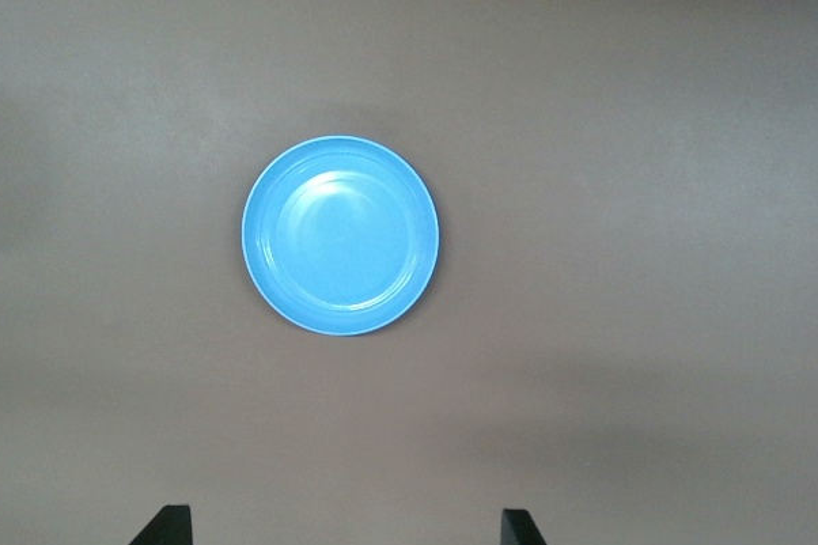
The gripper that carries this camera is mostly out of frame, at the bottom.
how far do my fingers have to go to hit the light-blue plate seen at <339, 227>, each way
Roughly is fine.
=> 1 inch to the left, 5 inches up, 16 inches forward
